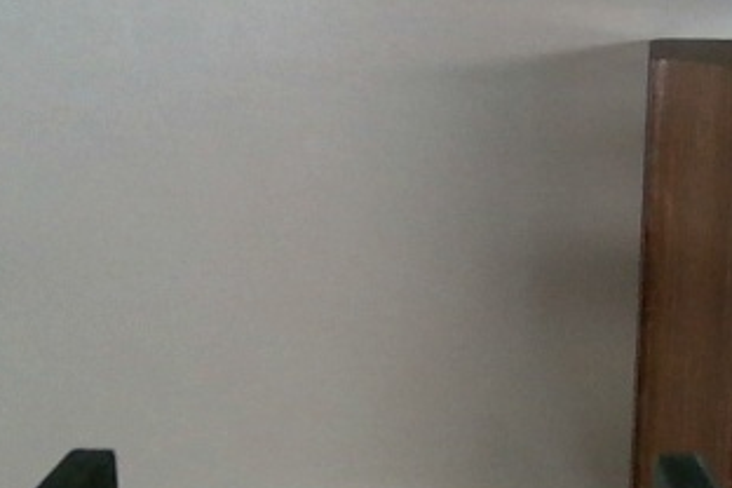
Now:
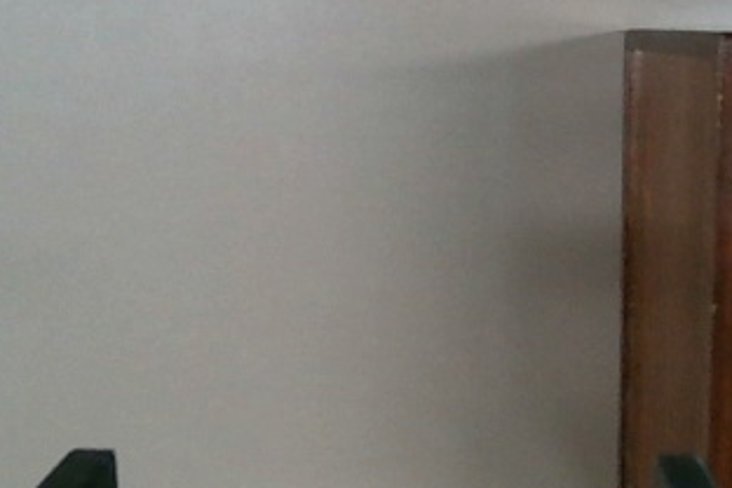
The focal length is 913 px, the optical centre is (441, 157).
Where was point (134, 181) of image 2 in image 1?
[164, 175]
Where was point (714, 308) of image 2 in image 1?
out of view
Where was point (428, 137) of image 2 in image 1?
[454, 139]
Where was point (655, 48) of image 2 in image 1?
[682, 56]
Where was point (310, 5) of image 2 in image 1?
[343, 7]
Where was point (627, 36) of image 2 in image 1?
[652, 45]
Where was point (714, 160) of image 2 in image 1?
out of view
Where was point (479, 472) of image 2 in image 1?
[494, 471]
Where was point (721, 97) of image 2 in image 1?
out of view
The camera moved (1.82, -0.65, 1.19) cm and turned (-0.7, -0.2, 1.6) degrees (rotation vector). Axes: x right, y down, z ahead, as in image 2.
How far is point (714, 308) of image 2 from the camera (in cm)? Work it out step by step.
Same point in image 1: out of view, so can't triangulate
Estimated depth ≈ 38.1 cm
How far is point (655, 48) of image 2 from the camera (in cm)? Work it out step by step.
Same point in image 1: (682, 56)
Lens distortion: small
With the camera's turn undone = (682, 56) rotated by (0.7, 0.2, -1.6) degrees = (683, 38)
Parallax in x = 683 - 655 = 28 px
Pixels from centre = 683 - 441 = 242 px
Depth = (focal length * move right - pixels from centre * move ahead) / parallax = (913 * 1.82 - 242 * 1.19) / 28 = (1661.66 - 287.98) / 28 = 1373.68 / 28 = 49.1 cm
